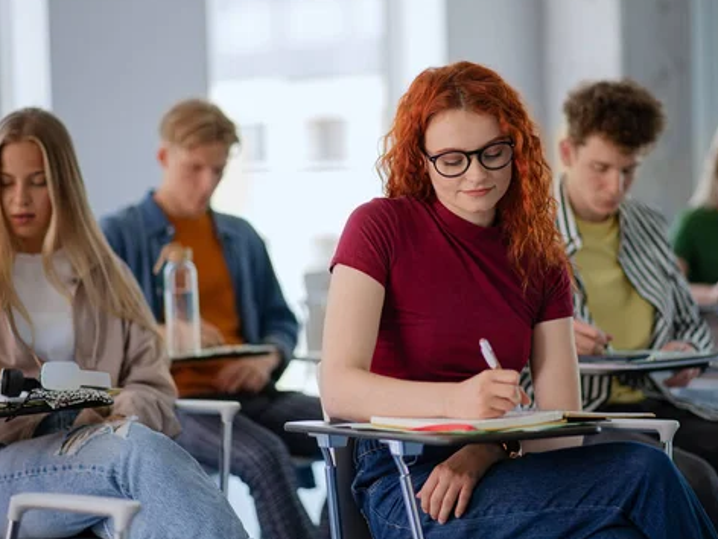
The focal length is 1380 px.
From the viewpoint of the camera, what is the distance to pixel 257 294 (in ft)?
13.7

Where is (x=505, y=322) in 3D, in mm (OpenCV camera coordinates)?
(268, 96, 2507)

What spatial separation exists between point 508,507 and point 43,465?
98 cm

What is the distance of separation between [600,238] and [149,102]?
8.02ft

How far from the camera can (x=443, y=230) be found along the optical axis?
2528mm

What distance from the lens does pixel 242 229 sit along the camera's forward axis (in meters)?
4.15

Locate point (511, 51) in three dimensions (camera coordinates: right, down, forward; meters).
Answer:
(0.81, -1.16, 7.30)

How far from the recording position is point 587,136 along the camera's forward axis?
3.45 m

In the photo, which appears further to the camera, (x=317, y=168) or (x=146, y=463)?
(x=317, y=168)

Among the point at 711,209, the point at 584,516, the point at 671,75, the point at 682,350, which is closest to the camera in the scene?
the point at 584,516

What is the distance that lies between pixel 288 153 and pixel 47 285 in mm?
3995

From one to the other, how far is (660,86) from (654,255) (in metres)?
3.51

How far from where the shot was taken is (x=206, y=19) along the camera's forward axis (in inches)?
223

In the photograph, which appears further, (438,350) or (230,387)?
(230,387)

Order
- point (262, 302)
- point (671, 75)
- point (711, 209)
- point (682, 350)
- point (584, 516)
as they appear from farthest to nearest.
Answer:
point (671, 75) > point (711, 209) > point (262, 302) > point (682, 350) > point (584, 516)

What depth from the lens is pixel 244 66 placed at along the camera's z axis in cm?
688

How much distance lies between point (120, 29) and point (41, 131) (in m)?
2.42

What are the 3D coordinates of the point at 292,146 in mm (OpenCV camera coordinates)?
(-339, -627, 7052)

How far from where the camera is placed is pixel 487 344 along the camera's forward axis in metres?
2.35

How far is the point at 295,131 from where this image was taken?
279 inches

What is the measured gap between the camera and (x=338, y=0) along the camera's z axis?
23.4 ft

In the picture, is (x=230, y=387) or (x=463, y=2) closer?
(x=230, y=387)

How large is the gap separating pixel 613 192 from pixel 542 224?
0.97 m
